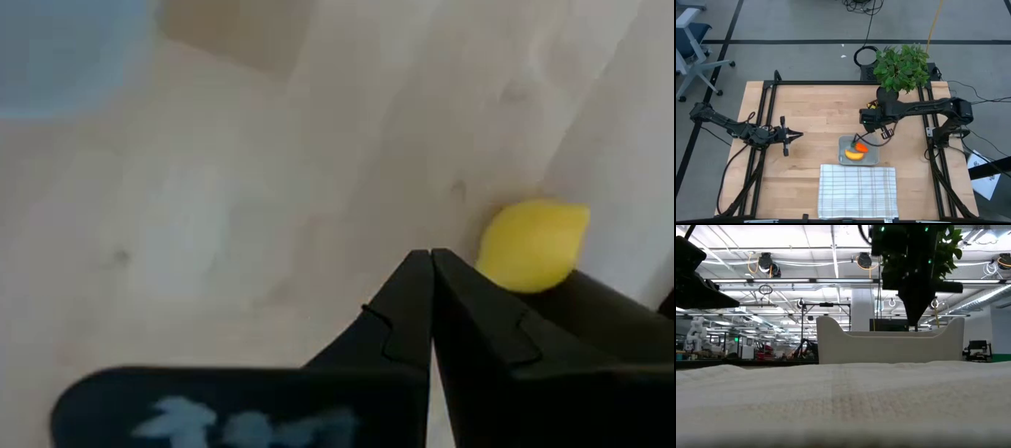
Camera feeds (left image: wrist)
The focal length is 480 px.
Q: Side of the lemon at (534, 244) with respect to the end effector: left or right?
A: right
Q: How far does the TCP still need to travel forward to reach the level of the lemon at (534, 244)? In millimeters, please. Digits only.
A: 99
